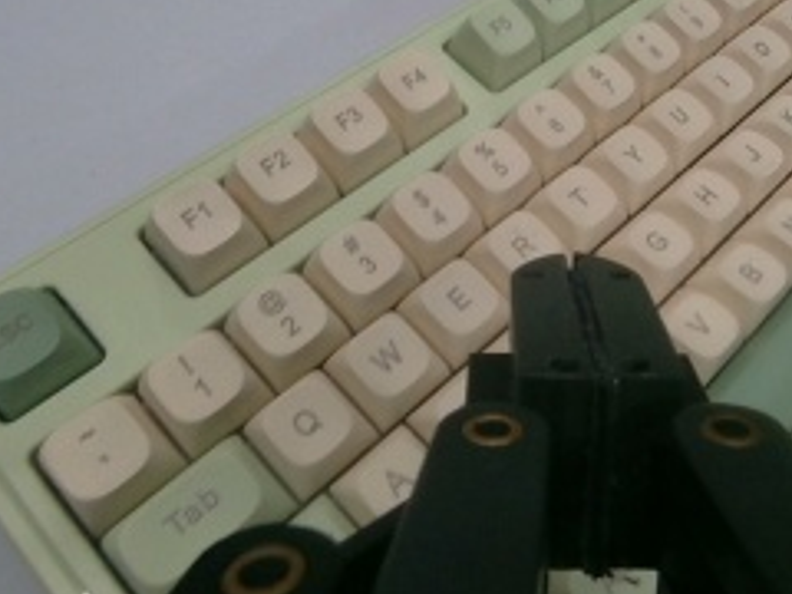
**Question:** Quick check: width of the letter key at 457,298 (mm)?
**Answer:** 18 mm wide.

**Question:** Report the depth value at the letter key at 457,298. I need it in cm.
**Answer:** That's 14.5 cm.

